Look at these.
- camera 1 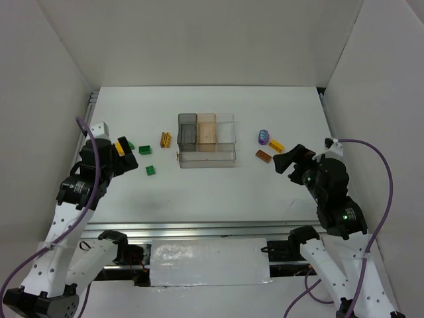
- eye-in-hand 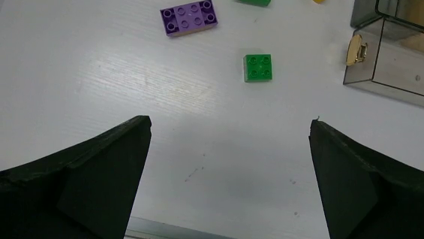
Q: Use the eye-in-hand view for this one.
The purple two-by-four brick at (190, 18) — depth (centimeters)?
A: 35 cm
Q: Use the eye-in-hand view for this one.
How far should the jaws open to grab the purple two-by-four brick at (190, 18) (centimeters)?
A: 3 cm
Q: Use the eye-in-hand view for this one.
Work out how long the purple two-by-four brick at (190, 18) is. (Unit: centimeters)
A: 6 cm
